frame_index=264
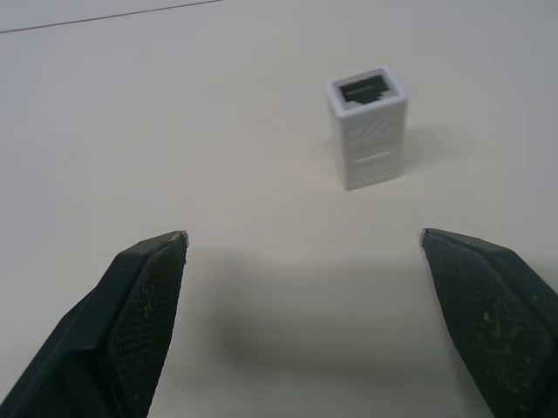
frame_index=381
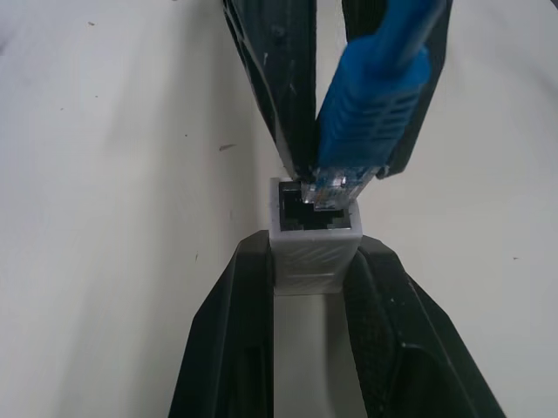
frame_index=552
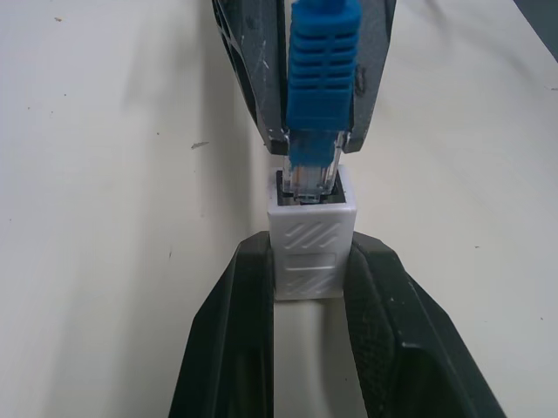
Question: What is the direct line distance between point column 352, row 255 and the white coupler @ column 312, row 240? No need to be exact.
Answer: 1 cm

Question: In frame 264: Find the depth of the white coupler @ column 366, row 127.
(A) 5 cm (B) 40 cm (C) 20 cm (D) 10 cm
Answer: D

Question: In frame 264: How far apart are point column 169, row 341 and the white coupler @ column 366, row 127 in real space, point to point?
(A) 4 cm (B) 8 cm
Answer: B

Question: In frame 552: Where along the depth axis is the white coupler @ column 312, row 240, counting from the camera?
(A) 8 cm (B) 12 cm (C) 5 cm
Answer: A

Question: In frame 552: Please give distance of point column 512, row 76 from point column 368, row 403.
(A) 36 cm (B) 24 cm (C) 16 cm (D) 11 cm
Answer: C

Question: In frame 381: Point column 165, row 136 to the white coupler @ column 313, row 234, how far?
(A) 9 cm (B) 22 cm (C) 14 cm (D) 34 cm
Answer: A

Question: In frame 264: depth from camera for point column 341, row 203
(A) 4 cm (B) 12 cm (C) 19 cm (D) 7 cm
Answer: B

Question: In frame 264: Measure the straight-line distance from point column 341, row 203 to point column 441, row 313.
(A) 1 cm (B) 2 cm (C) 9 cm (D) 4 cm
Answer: D

